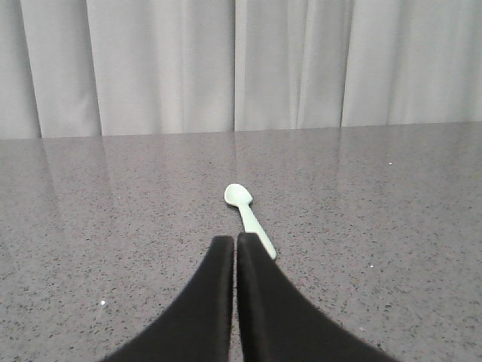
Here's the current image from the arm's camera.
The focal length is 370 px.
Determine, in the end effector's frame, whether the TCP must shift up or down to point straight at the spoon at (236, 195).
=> Go down.
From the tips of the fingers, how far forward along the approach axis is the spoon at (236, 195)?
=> I'd say 304 millimeters.
